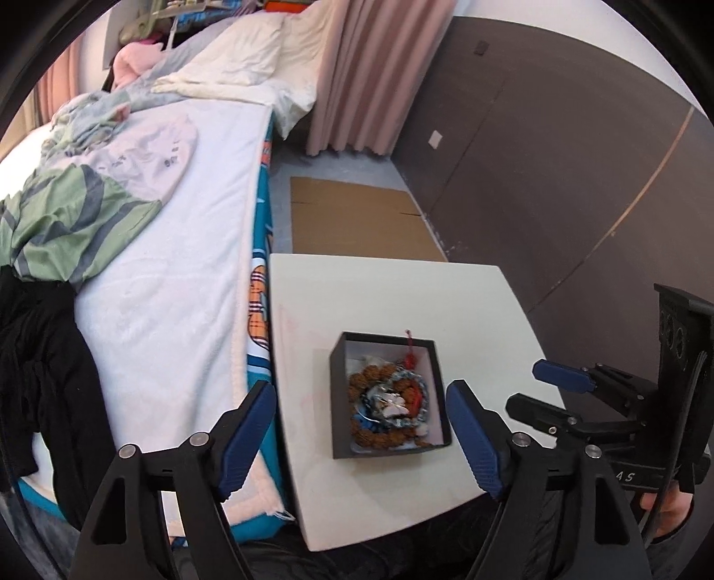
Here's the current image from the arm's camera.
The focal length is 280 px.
For the log: distance between the point at (399,181) and the white table near (402,295)?
1412 millimeters.
For the log: distance between the point at (568,171) and the point at (320,539)?
1037 millimeters.
For the log: distance between the point at (452,113) and the point at (247,516)?
1587 millimeters.
For the log: distance between the point at (316,296) and the point at (356,404)?
150 millimeters.
Depth estimate for the white table near (402,295), please.
398 millimeters.
